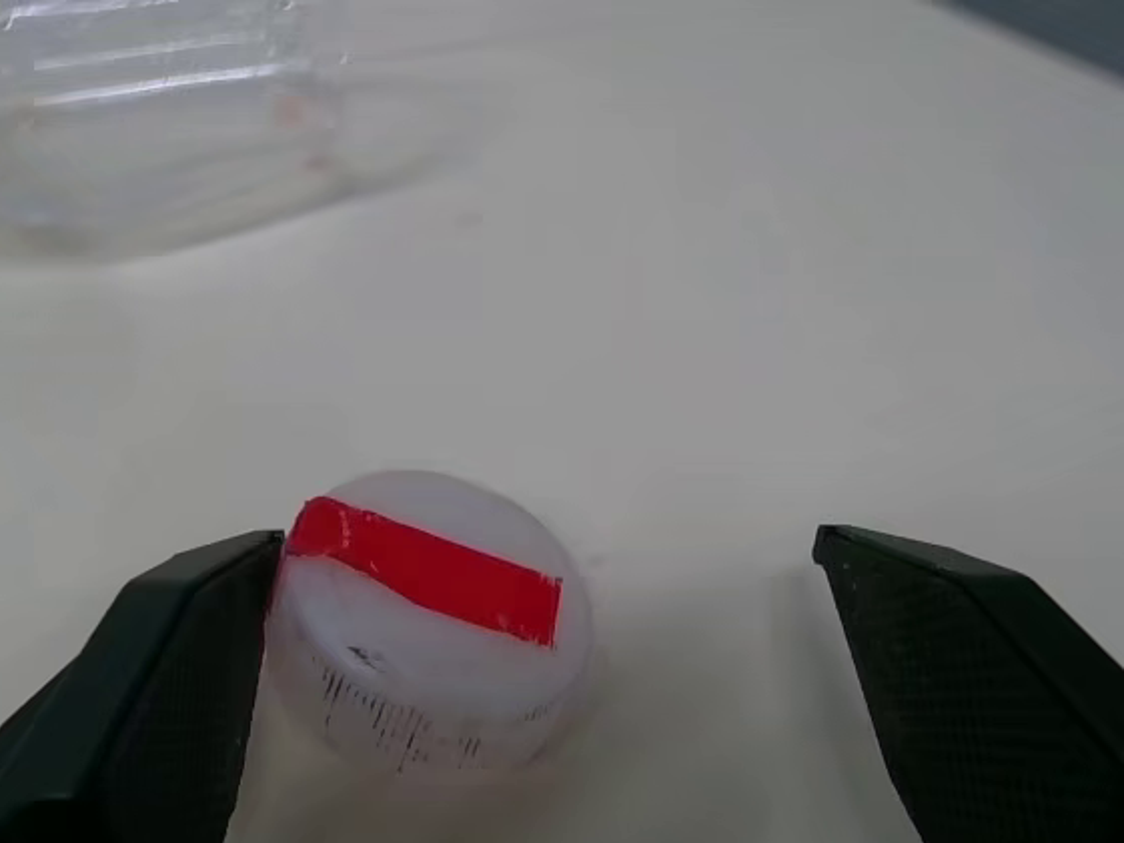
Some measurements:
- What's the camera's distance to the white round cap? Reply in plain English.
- 0.086 m.
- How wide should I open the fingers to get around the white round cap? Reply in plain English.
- Around 0.037 m, I'd say.
